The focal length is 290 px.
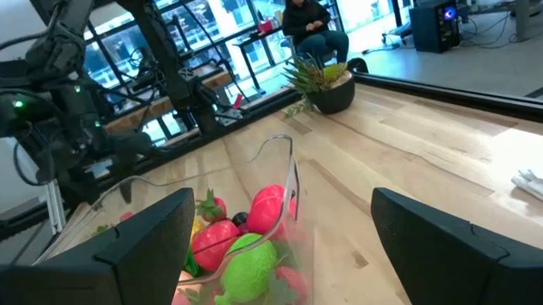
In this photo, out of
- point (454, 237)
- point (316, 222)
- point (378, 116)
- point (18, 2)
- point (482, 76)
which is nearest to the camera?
point (454, 237)

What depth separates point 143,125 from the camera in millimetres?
1702

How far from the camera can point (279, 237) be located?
0.219 meters

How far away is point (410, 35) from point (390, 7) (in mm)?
618

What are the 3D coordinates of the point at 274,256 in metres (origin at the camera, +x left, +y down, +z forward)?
(-0.002, 0.077, 0.220)

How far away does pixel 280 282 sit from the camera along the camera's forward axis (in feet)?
0.763

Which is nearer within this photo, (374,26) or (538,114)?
(538,114)

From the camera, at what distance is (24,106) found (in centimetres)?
37.9

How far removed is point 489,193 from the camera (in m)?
0.291

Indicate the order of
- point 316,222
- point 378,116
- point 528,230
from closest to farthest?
1. point 528,230
2. point 316,222
3. point 378,116

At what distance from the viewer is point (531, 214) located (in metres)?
0.257

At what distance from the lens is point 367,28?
404.2cm

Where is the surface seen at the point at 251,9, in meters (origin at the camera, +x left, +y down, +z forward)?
(0.245, -1.750, 3.586)

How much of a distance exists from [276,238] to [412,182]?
8.06 inches

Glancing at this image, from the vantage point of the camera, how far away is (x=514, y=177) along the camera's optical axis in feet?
0.932

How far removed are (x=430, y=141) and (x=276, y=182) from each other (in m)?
0.218

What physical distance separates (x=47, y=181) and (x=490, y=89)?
8.555 feet

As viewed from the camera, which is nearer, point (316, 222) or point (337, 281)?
point (337, 281)

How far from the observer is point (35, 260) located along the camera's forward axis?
51.7 cm

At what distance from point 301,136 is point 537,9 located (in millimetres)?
3568

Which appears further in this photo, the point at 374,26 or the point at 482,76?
the point at 374,26

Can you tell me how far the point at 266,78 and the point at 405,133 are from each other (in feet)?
11.443

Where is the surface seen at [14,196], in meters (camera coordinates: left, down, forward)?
(3.033, 0.524, 3.362)
